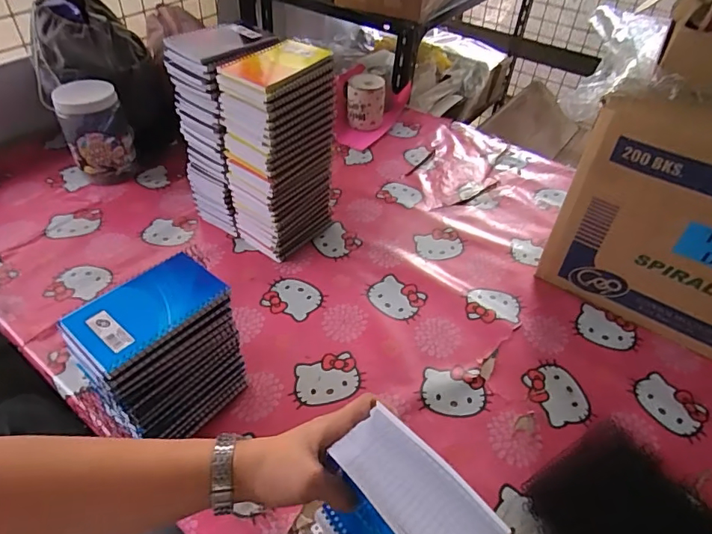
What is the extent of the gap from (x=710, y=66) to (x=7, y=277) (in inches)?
36.32

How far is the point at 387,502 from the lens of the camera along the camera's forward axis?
0.350 meters

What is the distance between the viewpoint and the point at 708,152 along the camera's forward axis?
0.510 m

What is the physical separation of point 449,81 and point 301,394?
1053 mm

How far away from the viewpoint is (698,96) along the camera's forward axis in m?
0.504

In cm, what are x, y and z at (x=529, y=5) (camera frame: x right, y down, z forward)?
(59.6, -89.6, 165.2)

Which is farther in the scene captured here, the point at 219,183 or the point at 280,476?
the point at 219,183

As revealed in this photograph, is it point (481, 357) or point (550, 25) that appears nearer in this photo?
point (481, 357)

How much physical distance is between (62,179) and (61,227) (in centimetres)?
14.4

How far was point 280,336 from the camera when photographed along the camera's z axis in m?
0.652

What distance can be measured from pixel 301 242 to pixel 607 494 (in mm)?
522

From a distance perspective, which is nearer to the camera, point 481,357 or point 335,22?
point 481,357

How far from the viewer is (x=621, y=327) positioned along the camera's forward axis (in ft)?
2.246

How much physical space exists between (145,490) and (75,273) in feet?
1.562

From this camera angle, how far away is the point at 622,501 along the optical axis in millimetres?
505

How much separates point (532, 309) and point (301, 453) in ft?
1.497

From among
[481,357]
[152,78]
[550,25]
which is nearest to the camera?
[481,357]

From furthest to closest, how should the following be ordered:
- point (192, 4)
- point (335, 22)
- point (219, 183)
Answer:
point (335, 22), point (192, 4), point (219, 183)

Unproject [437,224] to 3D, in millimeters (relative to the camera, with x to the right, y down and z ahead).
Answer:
(141, -73, 835)

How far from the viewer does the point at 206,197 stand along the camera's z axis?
778 millimetres

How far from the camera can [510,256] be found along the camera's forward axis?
784 millimetres

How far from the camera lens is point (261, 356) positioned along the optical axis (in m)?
0.627

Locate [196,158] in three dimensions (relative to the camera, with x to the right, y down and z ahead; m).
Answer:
(-0.245, -0.166, 0.739)
